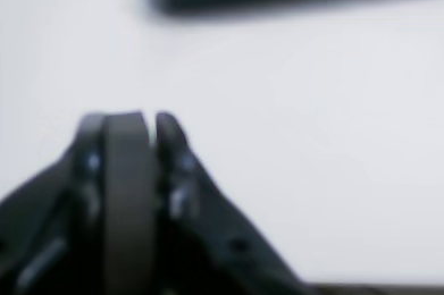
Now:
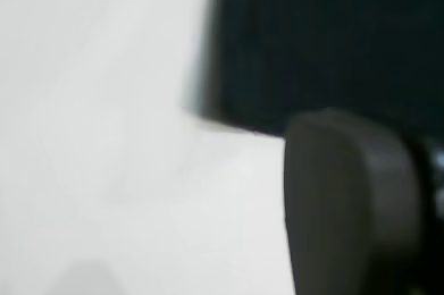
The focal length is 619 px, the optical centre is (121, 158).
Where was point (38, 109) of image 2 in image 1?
[55, 53]
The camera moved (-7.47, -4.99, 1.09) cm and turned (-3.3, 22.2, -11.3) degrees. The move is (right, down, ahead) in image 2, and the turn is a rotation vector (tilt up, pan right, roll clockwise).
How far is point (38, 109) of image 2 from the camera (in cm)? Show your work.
Same point in image 1: (55, 53)
Lens distortion: small
Corrected for the turn = (55, 53) rotated by (3.3, -22.2, 11.3) degrees = (-183, -38)
Shift in x = -183 - 38 = -221 px
Pixels from centre = -183 - 121 = -304 px
Depth = (focal length × move right - pixels from centre × move ahead) / shift = (619 × (-7.47) - (-304) × 1.09) / (-221) = (-4623.93 - (-331.36)) / (-221) = -4292.57 / (-221) = 19.4 cm
